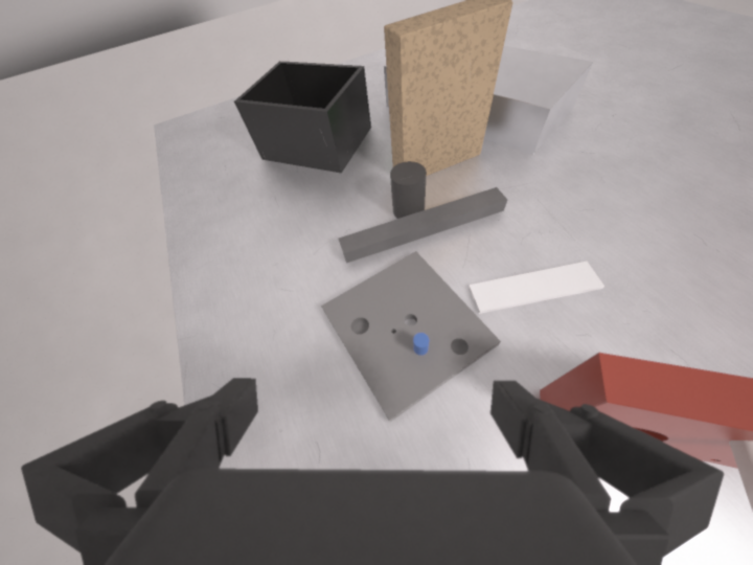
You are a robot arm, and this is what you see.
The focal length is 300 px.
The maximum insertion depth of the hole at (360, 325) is 7mm.
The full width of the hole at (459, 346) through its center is 13mm.
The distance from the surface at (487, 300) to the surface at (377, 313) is 90mm.
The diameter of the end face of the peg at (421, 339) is 11mm.
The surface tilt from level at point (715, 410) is 0°.
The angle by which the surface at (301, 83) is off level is 90°.
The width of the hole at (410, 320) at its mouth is 10mm.
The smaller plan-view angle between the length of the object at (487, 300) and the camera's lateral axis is 10°.
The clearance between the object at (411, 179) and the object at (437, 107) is 23mm.
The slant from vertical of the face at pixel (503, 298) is 90°.
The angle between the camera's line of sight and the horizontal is 57°.
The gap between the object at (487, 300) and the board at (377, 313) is 6mm.
